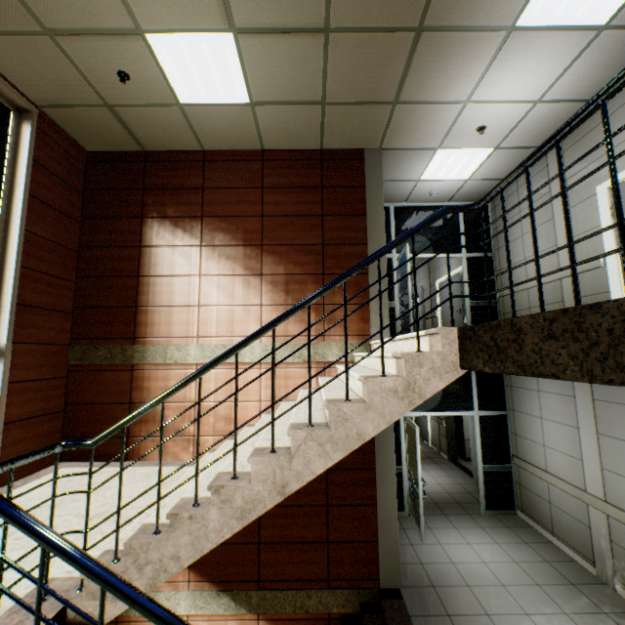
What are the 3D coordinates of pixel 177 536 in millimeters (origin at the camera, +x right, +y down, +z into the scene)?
(-901, 1493, 2082)

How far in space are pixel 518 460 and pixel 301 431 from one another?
6.34 meters

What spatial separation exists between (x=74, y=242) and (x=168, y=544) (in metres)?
4.92

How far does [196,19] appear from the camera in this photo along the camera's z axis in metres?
3.25

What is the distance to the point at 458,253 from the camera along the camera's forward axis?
7184 millimetres

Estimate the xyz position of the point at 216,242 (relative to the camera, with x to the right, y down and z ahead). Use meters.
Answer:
(-1.59, -1.15, 5.15)

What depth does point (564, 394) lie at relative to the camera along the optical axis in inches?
205

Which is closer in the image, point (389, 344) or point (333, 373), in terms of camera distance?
point (389, 344)

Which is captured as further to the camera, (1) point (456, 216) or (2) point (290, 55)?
(1) point (456, 216)

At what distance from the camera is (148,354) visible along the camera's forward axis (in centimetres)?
488

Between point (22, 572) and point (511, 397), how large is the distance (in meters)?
7.61

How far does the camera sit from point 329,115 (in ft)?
15.1

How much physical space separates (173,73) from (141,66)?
360 millimetres

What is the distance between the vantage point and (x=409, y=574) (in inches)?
186

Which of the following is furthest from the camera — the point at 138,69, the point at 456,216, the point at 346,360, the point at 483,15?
the point at 456,216

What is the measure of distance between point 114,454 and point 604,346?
577 cm

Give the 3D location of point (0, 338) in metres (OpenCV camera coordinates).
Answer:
(-3.87, 0.32, 3.88)

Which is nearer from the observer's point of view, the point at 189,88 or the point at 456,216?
the point at 189,88

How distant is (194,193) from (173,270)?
4.42 ft

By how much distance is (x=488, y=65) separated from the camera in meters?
3.84

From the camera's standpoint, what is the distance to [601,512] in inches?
179

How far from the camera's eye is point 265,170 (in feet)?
17.5

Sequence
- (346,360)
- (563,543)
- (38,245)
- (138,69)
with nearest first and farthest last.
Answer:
(346,360)
(138,69)
(38,245)
(563,543)
